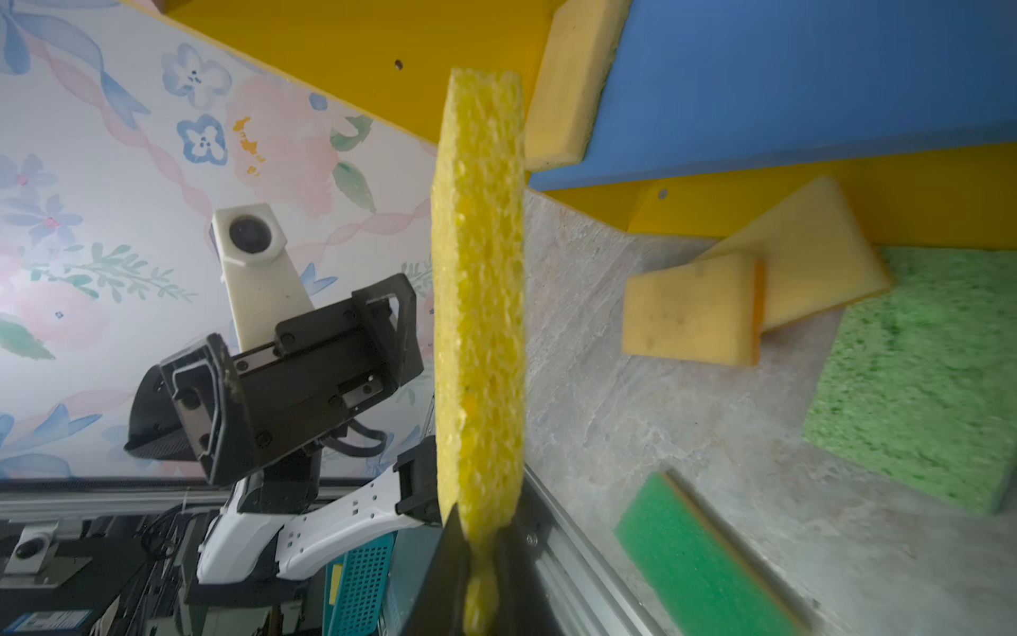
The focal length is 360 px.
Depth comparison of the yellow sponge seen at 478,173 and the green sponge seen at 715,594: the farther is the green sponge.
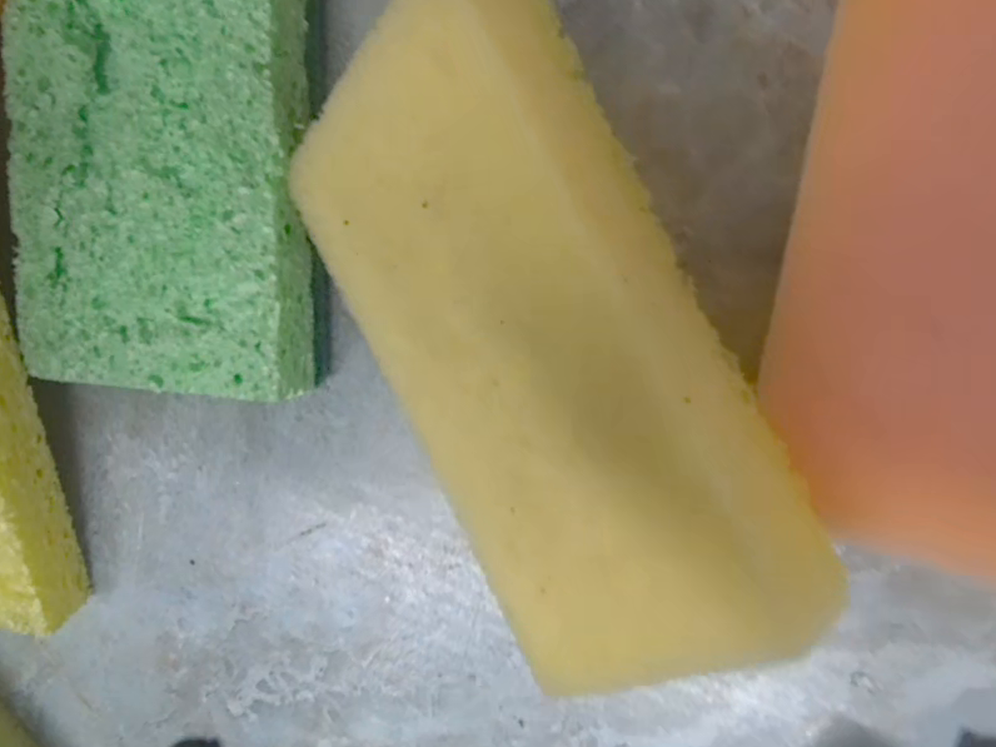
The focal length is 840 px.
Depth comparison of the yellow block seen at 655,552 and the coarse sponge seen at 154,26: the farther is the coarse sponge.
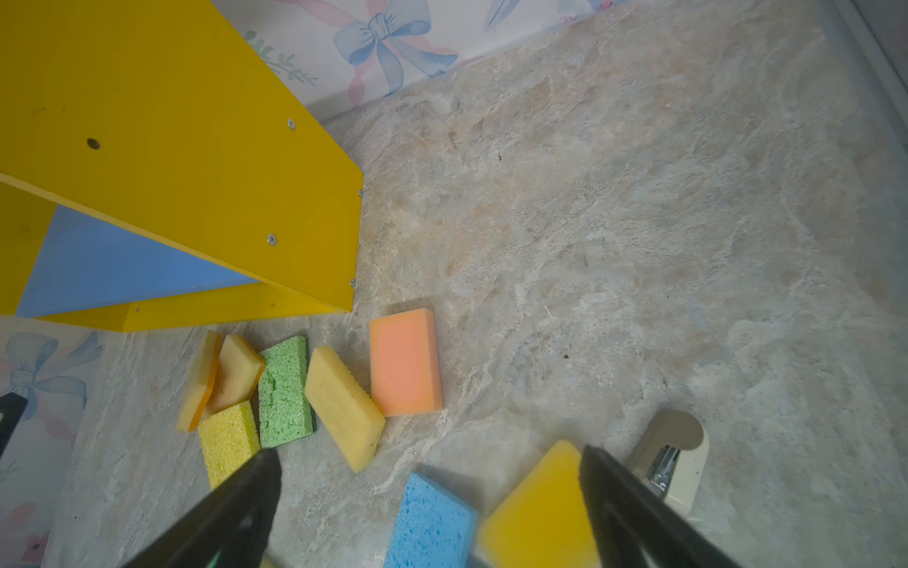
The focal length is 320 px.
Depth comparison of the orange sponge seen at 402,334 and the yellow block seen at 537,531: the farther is the orange sponge.
